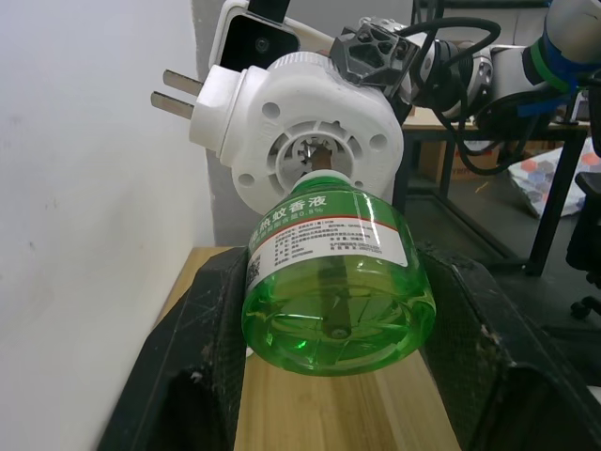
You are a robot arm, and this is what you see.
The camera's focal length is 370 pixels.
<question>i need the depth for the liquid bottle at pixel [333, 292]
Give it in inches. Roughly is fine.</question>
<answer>3</answer>
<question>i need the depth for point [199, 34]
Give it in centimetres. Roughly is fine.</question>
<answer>57</answer>
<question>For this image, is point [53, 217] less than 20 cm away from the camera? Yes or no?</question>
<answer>no</answer>
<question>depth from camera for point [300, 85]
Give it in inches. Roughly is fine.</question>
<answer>4</answer>
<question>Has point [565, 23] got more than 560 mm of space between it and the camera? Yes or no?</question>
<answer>no</answer>
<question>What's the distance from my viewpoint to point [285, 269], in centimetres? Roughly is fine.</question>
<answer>7</answer>
